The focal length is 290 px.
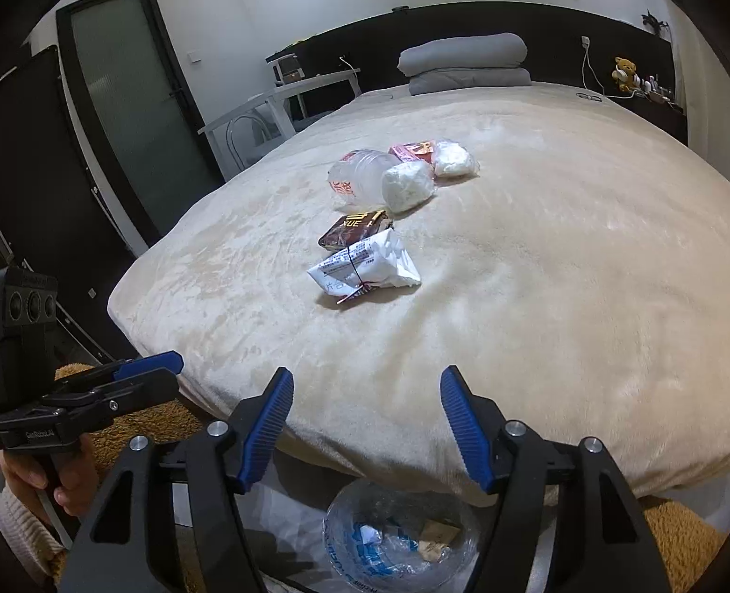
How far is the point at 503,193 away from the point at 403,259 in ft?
0.494

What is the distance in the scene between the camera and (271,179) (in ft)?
1.653

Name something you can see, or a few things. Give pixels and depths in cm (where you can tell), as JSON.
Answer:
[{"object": "clear-lined trash bin", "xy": [395, 533]}, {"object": "white crumpled wrapper", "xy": [365, 268], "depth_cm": 22.3}, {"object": "brown packet", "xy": [356, 228], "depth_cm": 26.6}, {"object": "white table", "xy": [279, 103], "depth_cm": 103.7}, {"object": "pink packet", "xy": [416, 149]}]

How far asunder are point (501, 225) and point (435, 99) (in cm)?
98.8

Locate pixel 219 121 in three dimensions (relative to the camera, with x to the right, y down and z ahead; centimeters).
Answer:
(-73.8, -89.4, 112.1)

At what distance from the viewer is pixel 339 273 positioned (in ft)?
0.764

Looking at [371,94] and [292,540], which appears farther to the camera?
[371,94]

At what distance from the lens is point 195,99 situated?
1.198 meters

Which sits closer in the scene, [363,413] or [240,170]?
[363,413]

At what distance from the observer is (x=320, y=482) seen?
1.804 feet

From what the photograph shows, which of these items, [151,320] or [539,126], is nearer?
[151,320]

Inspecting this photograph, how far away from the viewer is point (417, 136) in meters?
0.484

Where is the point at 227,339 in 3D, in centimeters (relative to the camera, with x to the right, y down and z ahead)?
(-13.7, 4.2, 26.0)

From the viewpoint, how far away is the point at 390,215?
29.2 centimetres

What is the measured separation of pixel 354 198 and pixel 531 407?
0.273 metres

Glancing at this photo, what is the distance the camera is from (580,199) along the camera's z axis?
249 mm

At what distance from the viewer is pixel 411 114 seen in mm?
644

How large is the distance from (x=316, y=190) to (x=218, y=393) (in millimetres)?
318
